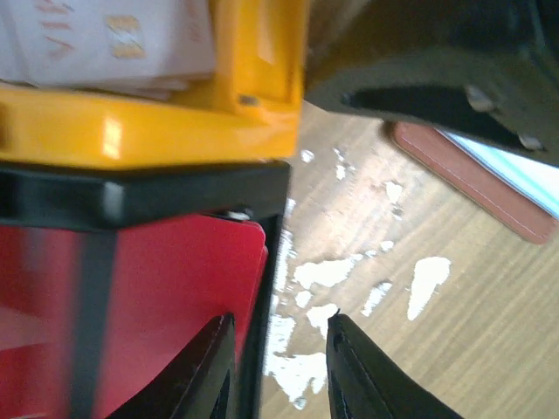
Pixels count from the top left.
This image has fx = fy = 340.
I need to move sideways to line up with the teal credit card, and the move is 4.5 inches right.
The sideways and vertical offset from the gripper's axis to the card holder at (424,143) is 2.4 inches right and 1.5 inches up.
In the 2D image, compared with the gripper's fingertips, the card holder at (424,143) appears higher.
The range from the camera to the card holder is 5.6 inches.
